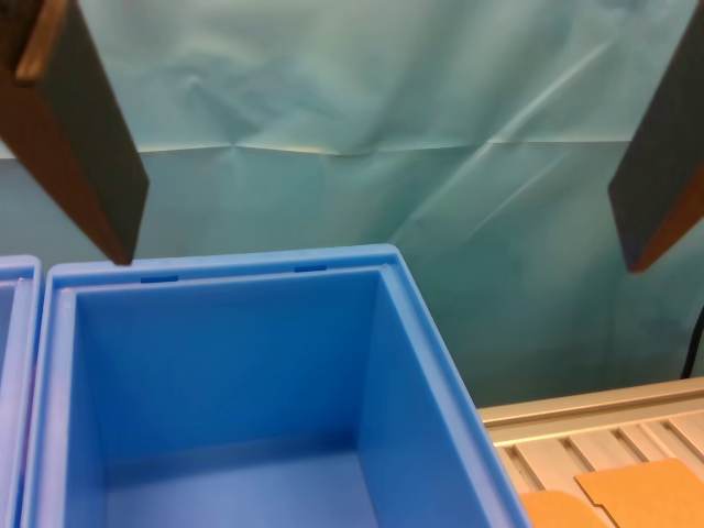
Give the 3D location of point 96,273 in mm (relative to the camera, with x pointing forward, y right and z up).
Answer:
(276, -104, -4)

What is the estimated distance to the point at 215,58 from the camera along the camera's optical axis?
40.9cm

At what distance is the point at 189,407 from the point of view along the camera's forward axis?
0.338m

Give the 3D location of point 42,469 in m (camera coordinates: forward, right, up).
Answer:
(0.215, -0.098, -0.065)

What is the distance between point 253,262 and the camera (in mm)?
295

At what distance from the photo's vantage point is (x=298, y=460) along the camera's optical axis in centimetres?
36.9

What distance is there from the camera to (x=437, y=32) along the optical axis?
1.421ft

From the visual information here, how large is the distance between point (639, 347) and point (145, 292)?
501 millimetres

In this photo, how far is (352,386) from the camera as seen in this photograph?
1.176ft

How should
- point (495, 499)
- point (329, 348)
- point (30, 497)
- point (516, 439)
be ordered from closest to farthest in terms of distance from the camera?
point (30, 497), point (495, 499), point (329, 348), point (516, 439)

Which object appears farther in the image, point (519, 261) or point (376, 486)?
point (519, 261)

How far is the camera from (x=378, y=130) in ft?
1.514

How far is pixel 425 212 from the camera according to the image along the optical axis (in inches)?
20.02

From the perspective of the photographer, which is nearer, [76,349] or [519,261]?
[76,349]

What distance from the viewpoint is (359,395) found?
0.360 metres

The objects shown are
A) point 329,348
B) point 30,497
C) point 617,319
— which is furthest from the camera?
point 617,319

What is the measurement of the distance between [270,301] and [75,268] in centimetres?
8.2

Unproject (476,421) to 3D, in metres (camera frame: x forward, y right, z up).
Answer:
(0.245, 0.044, -0.057)

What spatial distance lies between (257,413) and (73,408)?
0.410 ft

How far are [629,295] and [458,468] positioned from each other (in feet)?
1.365

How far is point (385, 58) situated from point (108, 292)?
241 millimetres

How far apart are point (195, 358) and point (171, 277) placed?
0.049 meters
